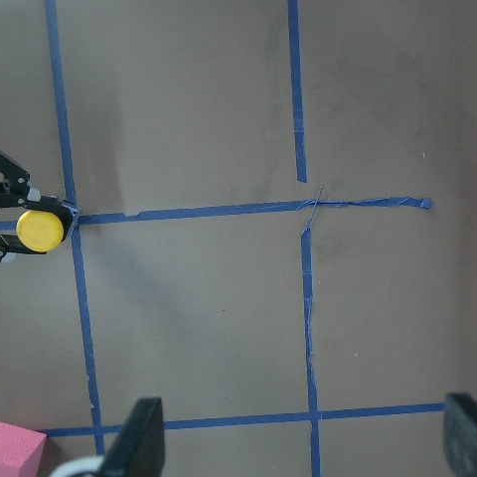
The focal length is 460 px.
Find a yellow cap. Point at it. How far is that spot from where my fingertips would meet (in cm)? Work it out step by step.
Where the fingertips would meet: at (300, 406), depth ~ 16.0 cm
Yellow cap: at (40, 229), depth ~ 40.8 cm
Forward = object depth - fingertip depth = 40.8 - 16.0 = 24.8 cm
Right of the fingertips ~ -21.2 cm
Down from the fingertips ~ -6.8 cm
Straight-line distance = sqrt(forward**2 + right**2 + down**2) = sqrt(24.8**2 + (-21.2)**2 + (-6.8)**2) = 33.3 cm
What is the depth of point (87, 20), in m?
0.455
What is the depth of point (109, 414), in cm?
51.1
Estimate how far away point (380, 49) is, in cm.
46.1
